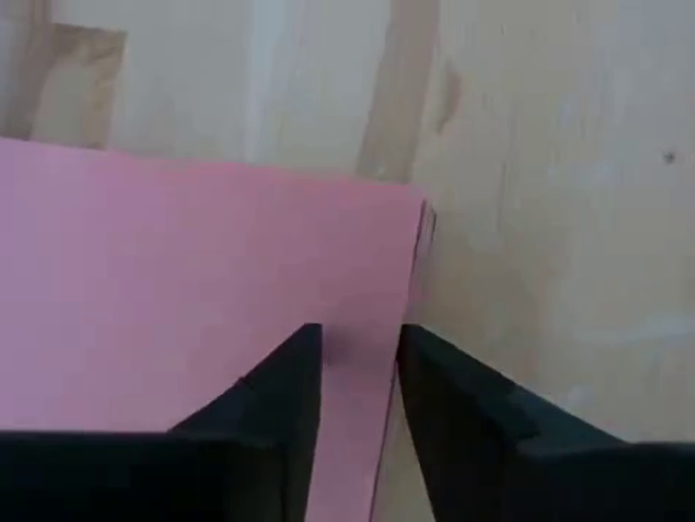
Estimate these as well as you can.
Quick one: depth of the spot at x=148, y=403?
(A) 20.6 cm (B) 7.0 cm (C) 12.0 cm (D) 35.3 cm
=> C
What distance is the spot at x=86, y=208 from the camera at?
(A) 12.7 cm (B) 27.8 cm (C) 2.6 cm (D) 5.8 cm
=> A
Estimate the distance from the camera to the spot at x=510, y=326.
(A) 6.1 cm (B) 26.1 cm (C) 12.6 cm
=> C
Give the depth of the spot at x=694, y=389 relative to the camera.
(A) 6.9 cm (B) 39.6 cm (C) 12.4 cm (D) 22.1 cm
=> C
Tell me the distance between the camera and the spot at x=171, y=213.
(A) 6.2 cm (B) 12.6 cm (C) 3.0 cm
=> B
